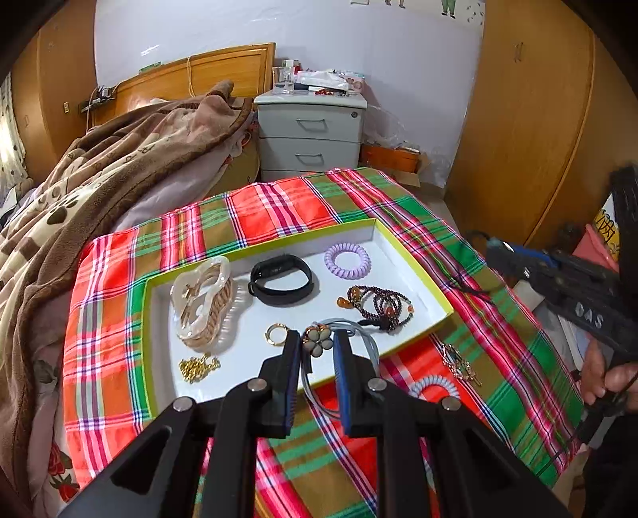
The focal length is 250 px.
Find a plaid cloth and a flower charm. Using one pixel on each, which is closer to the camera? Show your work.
Plaid cloth: pixel (517, 353), depth ~ 20.8 cm
Flower charm: pixel (318, 340), depth ~ 12.0 cm
Depths: 12.0 < 20.8
Closer to the camera: flower charm
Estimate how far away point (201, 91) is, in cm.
93.5
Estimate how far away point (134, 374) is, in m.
0.177
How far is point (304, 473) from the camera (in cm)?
14.2
